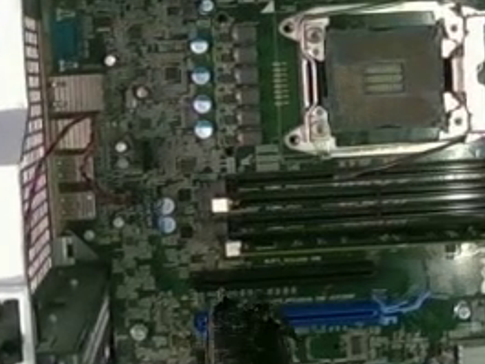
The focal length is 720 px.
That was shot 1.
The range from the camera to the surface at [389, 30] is 35.5 centimetres.
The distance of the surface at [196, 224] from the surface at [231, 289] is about 3.7 centimetres.
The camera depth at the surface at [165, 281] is 36.8 centimetres.
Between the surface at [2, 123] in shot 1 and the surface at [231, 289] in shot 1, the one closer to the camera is the surface at [2, 123] in shot 1.
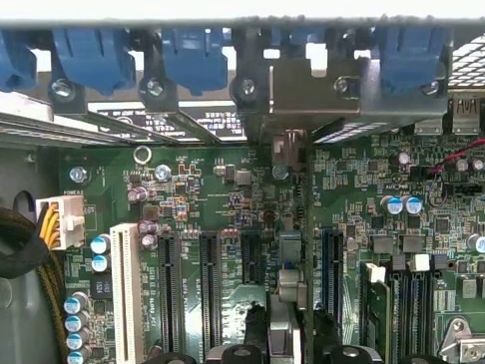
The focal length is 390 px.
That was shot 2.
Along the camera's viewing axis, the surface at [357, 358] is 9.9 centimetres out.
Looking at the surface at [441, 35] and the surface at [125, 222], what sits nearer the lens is the surface at [441, 35].
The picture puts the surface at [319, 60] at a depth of 8.7 centimetres.
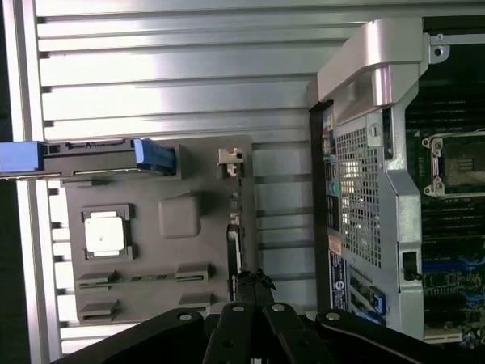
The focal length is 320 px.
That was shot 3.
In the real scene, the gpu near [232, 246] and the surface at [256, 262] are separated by 8.8 centimetres, point to point.
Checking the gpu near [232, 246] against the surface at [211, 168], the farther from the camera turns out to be the surface at [211, 168].
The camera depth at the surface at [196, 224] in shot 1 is 36.5 centimetres.
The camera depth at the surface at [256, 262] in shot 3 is 37.7 centimetres.
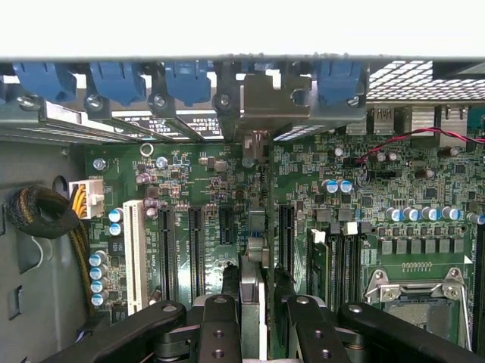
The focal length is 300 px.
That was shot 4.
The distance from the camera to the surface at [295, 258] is 20.9 centimetres.
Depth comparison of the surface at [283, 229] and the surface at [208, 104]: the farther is the surface at [283, 229].
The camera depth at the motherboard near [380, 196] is 20.8 centimetres.
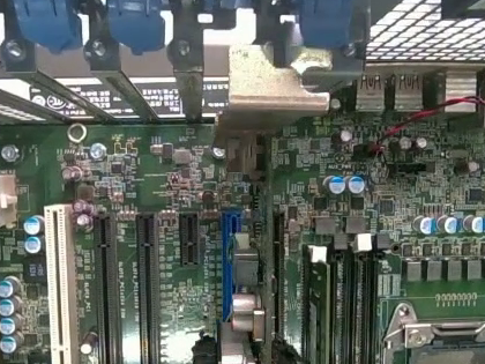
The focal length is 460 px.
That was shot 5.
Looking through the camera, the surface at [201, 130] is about 22.2 centimetres away.
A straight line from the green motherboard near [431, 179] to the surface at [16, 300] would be 21.2 centimetres long.
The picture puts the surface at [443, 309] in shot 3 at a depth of 37.3 centimetres.
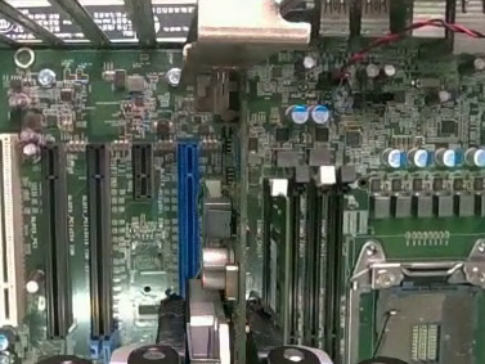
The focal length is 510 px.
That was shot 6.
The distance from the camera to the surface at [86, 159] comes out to 22.0 centimetres.
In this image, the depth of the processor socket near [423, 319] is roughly 25.8 centimetres.
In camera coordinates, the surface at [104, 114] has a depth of 22.5 centimetres.
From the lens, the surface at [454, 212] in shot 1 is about 36.8 centimetres away.
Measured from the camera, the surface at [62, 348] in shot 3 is 37.2 centimetres away.
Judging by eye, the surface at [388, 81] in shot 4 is 12.6 centimetres from the camera.
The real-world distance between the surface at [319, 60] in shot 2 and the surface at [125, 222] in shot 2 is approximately 14.4 centimetres.
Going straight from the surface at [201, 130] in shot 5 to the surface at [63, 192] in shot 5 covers 7.3 centimetres.
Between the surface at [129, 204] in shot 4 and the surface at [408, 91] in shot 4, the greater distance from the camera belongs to the surface at [129, 204] in shot 4.
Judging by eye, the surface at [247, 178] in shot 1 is 35.9 centimetres from the camera.
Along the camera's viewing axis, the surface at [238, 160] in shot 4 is 20.4 centimetres out.
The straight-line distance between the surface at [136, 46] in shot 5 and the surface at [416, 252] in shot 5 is 18.1 centimetres.
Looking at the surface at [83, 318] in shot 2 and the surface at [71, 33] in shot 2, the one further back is the surface at [83, 318] in shot 2.
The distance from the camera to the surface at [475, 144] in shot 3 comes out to 37.0 centimetres.
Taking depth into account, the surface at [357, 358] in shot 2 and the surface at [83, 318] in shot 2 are 14.8 centimetres apart.
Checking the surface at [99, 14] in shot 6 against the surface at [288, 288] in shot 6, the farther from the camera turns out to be the surface at [288, 288] in shot 6.
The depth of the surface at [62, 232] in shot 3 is 36.9 centimetres.
